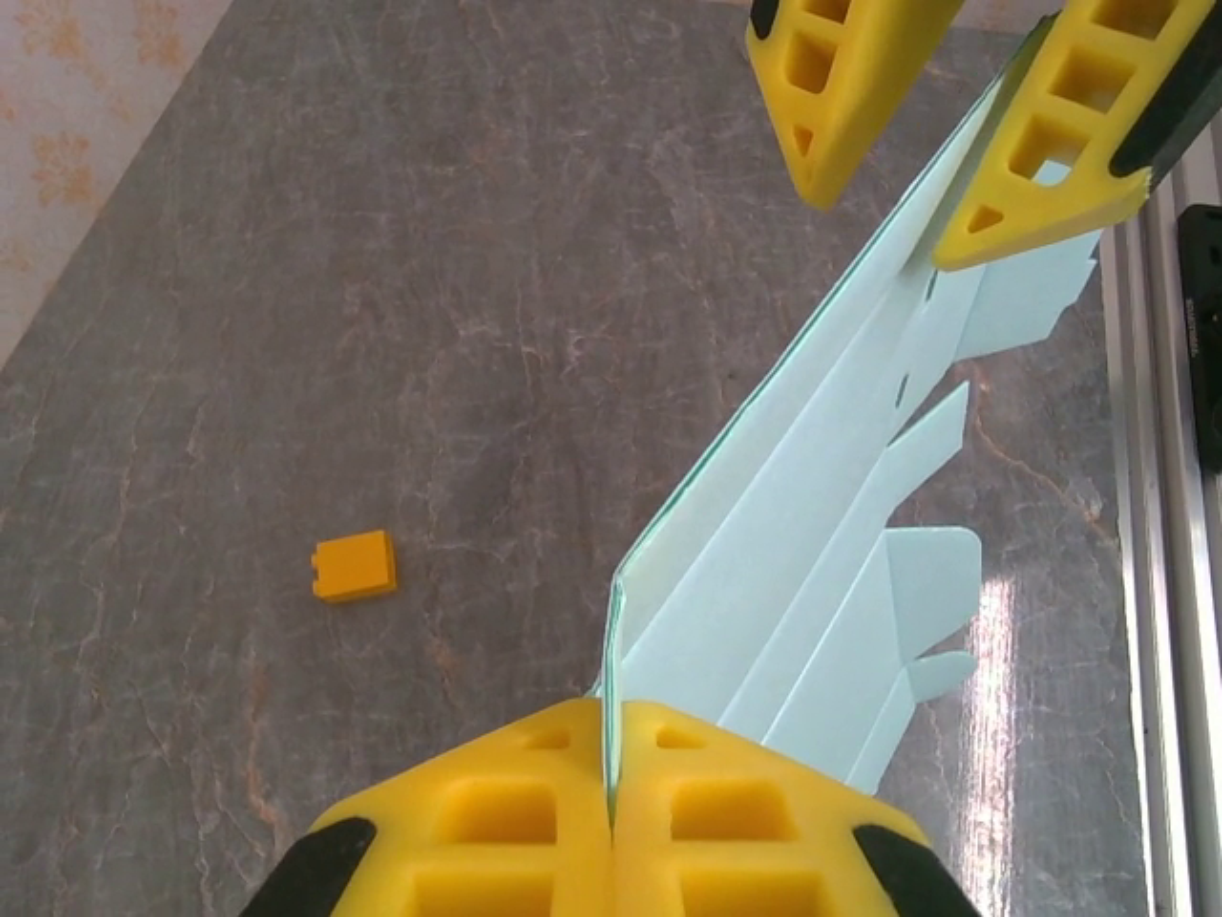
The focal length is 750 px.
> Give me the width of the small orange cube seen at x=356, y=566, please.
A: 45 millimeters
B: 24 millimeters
A
